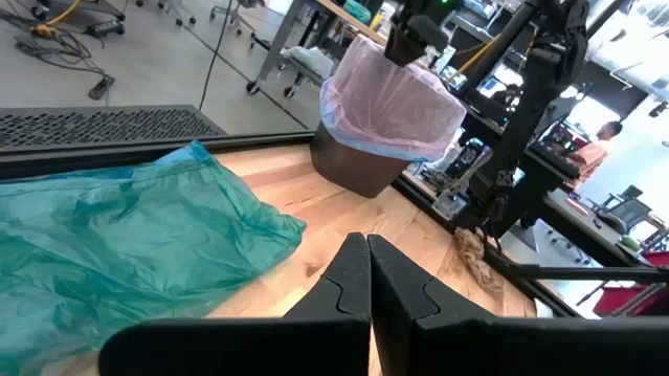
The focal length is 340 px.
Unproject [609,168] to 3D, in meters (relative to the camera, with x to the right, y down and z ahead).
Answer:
(3.233, -0.234, 3.909)

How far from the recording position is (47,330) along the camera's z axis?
19.8 centimetres

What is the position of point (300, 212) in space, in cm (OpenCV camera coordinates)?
(-5.1, 3.7, 51.7)

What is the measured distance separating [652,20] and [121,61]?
201.34 inches

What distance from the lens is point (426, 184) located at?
91.6cm

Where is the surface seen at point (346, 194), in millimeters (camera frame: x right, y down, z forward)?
(22, 12, 651)

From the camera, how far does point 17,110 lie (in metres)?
0.639

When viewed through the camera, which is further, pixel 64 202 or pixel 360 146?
pixel 360 146

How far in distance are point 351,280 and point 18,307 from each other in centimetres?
23.1

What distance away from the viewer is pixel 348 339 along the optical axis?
1.36 inches

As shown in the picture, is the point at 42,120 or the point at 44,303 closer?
the point at 44,303

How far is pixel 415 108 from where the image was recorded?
1.777 ft

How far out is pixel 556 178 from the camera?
1.037 metres

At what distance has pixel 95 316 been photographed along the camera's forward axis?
22.6cm

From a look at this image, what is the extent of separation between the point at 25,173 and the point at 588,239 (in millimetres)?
1359

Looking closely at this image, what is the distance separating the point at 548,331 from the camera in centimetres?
3.5

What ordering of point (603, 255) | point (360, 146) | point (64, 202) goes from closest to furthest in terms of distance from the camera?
point (64, 202) < point (360, 146) < point (603, 255)

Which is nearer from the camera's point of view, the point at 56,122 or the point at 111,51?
the point at 56,122

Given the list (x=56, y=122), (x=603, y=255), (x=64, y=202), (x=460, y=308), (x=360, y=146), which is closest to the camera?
(x=460, y=308)

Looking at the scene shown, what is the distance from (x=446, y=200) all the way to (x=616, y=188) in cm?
430.1

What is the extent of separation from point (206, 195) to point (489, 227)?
0.655 meters

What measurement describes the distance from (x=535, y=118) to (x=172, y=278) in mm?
644

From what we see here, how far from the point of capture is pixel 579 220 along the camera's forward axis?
42.96 inches
